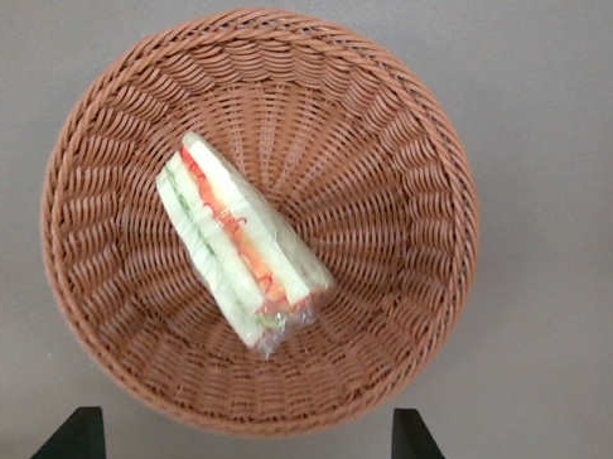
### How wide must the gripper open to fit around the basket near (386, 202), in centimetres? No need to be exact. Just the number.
29

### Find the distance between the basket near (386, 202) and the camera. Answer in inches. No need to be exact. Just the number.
14

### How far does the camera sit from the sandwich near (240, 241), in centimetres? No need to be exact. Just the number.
28

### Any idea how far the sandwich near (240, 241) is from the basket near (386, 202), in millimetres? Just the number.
133

